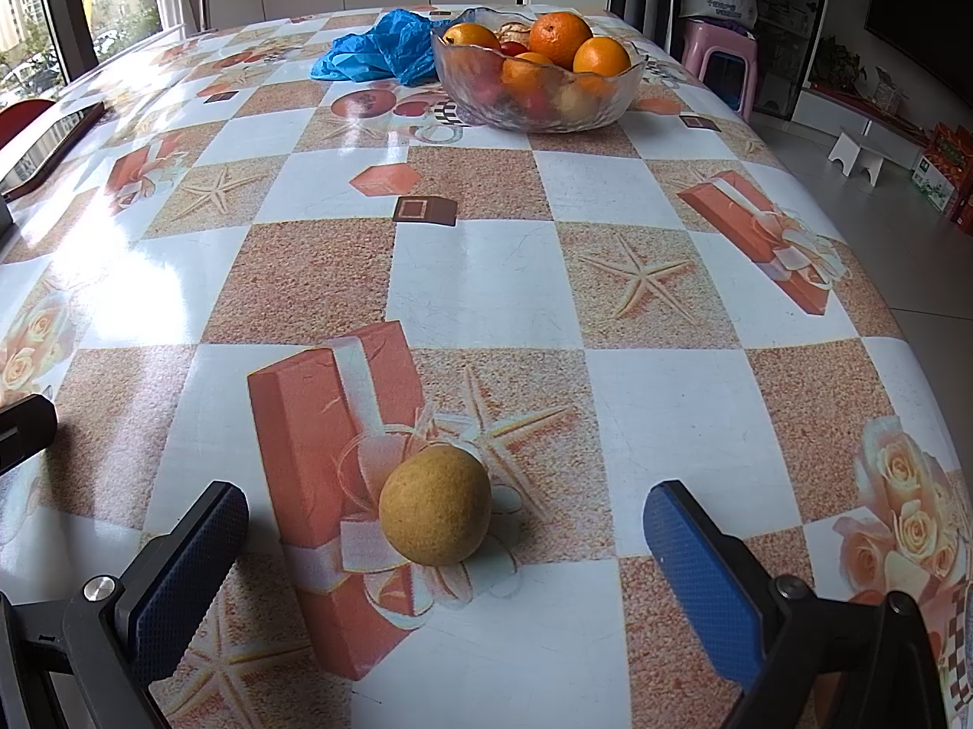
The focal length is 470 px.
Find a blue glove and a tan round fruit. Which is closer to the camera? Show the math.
Blue glove: pixel (398, 50), depth ~ 27.7 cm
Tan round fruit: pixel (436, 499), depth ~ 9.3 cm
Comparison: 9.3 < 27.7
Answer: tan round fruit
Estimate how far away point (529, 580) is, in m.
0.102
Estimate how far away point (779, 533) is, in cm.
10.2
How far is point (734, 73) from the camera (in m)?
1.219
